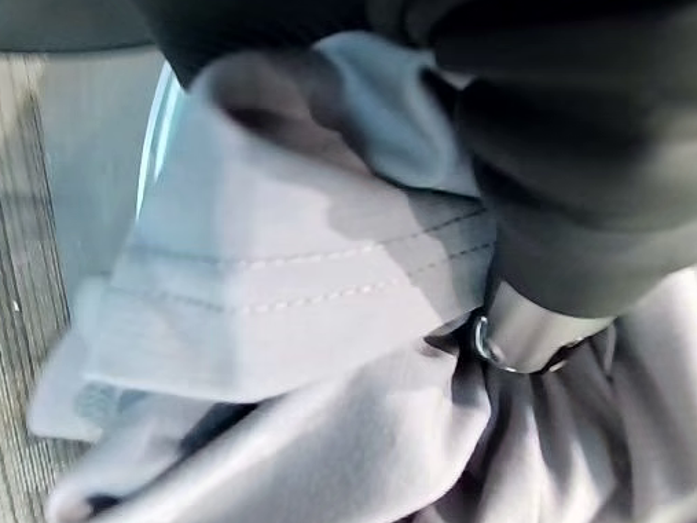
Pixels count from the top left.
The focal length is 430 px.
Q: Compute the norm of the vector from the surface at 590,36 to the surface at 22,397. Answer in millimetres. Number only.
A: 517
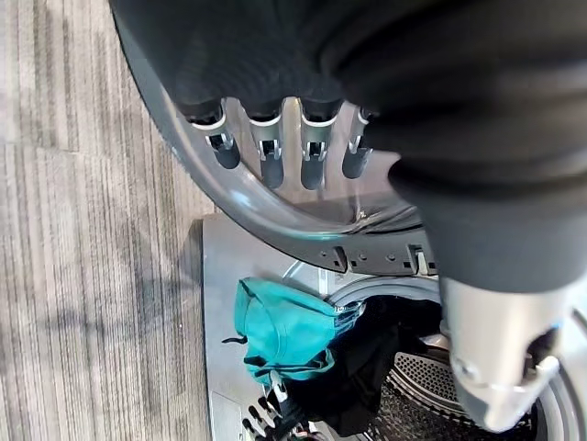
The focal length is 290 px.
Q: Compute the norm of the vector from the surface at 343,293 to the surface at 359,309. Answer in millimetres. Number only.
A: 38
